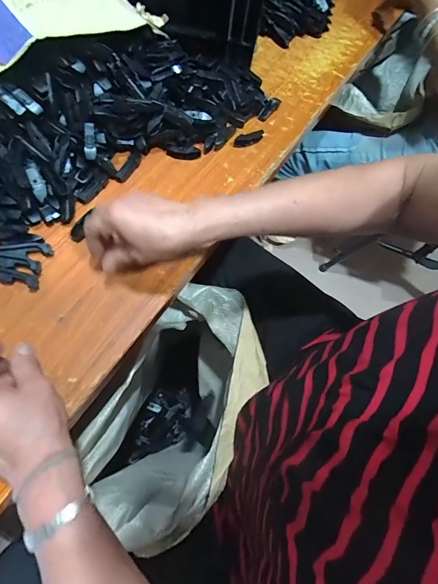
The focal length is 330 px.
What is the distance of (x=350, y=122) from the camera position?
0.695 meters

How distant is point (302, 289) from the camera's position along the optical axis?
563 mm

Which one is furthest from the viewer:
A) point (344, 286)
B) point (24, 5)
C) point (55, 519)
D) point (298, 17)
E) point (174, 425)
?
point (344, 286)

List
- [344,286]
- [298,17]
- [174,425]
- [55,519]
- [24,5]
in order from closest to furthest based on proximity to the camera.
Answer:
[55,519], [24,5], [298,17], [174,425], [344,286]

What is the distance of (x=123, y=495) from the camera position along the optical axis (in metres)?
0.442

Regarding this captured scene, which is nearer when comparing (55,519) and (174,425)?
(55,519)

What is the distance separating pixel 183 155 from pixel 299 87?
0.263m

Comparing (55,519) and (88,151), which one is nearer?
(55,519)

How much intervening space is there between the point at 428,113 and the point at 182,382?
0.799m

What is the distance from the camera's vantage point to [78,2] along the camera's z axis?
388 millimetres

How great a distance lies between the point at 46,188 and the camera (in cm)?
41.5

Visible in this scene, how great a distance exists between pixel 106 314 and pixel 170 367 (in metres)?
0.485

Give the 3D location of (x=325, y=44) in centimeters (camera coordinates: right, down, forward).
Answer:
(20.6, -47.8, 60.8)

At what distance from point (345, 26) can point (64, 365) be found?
2.585 ft

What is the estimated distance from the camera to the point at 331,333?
0.490m

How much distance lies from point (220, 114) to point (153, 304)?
0.325m

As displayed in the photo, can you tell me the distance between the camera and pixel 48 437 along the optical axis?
267 millimetres

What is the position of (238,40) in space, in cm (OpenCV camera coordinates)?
(3.2, -41.6, 51.3)

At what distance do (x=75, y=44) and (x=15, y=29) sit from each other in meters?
0.070

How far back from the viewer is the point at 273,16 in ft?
1.902

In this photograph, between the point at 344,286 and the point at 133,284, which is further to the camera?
the point at 344,286

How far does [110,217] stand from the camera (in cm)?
32.7

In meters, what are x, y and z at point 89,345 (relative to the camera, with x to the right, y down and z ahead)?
(-0.150, 0.061, 0.384)
